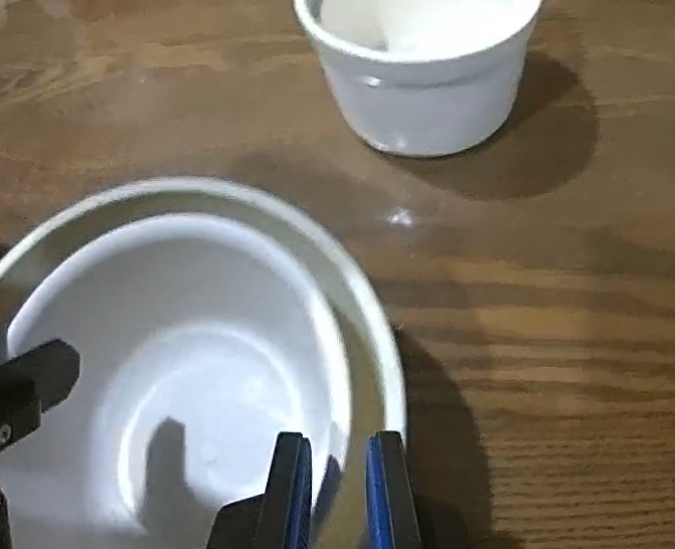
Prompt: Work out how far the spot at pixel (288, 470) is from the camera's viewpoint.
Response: 3.9 inches

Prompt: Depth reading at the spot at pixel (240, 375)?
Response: 7.2 inches

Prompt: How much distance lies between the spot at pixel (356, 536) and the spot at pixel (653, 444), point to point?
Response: 4.3 inches

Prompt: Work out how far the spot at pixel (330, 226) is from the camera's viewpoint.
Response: 9.1 inches

